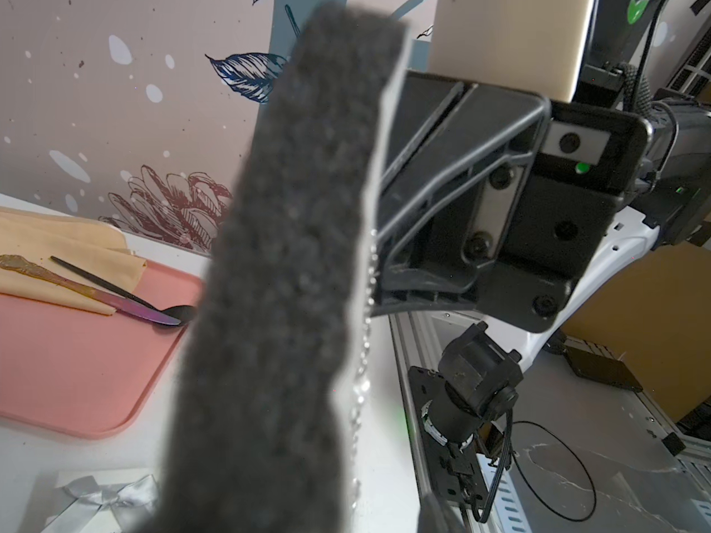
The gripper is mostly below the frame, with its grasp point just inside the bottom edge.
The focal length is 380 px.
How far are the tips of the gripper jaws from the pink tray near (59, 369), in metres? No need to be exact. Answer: 0.41 metres
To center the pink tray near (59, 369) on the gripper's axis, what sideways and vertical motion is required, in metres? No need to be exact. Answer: left by 0.29 metres / down by 0.15 metres
